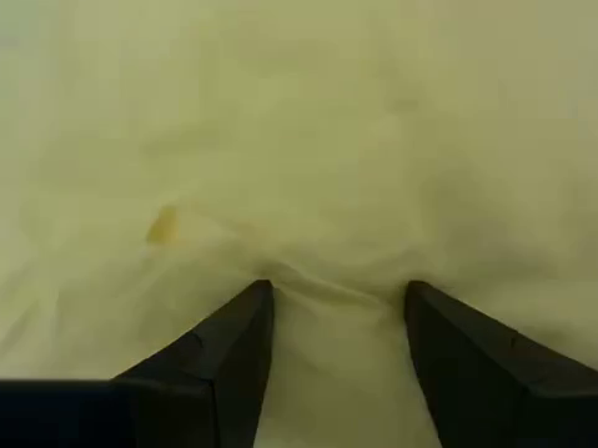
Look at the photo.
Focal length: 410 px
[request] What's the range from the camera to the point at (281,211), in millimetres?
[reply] 112 millimetres
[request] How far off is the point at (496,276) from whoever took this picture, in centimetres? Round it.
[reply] 10 centimetres
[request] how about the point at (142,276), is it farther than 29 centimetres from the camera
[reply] No
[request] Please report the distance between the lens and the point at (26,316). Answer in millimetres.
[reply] 134 millimetres
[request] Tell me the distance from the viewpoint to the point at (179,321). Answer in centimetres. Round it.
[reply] 12 centimetres
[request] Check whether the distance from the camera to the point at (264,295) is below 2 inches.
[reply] No
